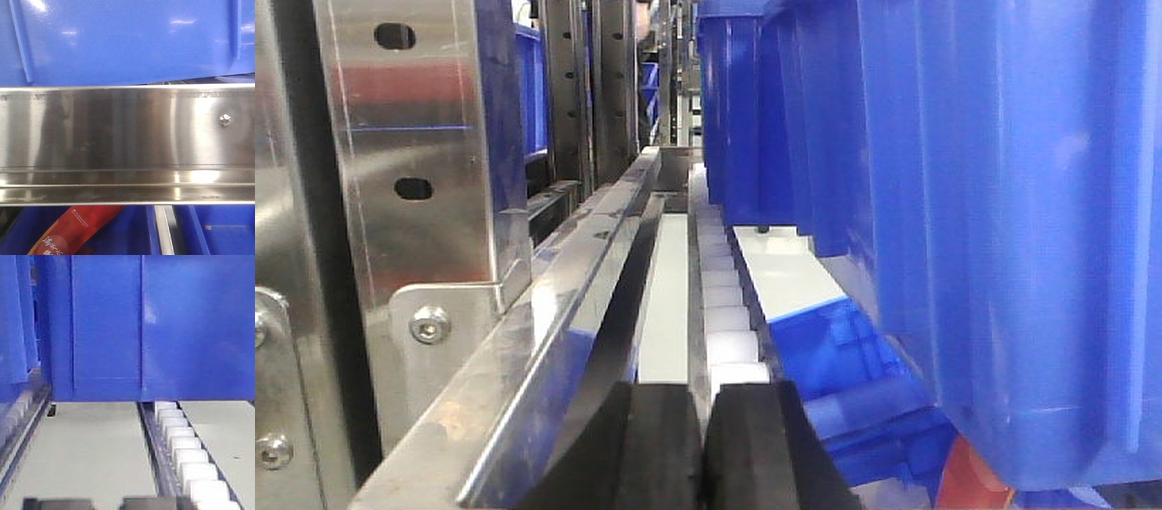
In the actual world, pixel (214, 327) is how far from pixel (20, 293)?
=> 19.3 centimeters.
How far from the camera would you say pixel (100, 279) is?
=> 60.2 centimeters.
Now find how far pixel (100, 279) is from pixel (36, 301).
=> 7.6 centimeters.
